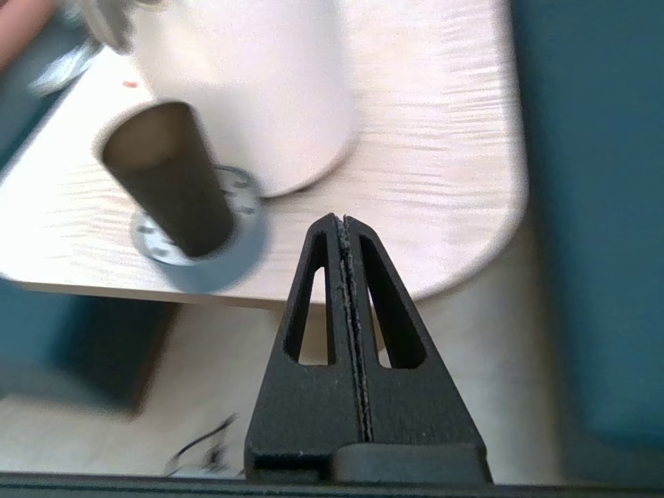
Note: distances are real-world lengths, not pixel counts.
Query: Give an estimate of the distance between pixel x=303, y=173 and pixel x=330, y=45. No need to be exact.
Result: 121 mm
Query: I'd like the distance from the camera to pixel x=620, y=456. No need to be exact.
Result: 666 mm
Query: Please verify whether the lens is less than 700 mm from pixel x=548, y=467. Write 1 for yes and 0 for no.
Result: 0
